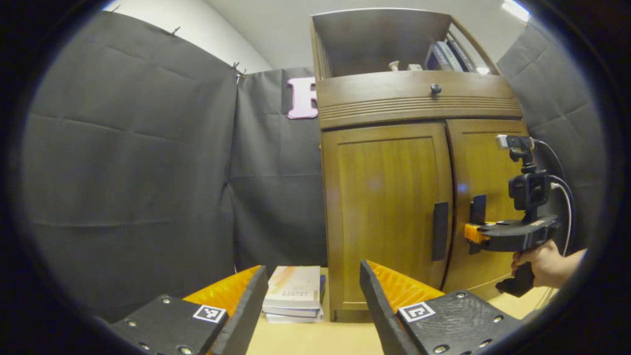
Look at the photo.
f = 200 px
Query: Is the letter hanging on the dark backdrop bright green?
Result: No, it's pale pink or lilac.
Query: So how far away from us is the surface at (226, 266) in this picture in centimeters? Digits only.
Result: 26.3
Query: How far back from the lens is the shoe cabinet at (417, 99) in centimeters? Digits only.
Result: 11.4
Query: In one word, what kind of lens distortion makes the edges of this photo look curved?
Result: Fisheye
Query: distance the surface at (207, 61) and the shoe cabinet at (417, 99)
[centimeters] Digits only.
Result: 34.9
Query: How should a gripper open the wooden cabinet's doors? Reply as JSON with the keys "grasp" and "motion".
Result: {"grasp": "close the fingers on the dark door handle", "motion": "pull gently outward, letting the door swing on its hinge"}
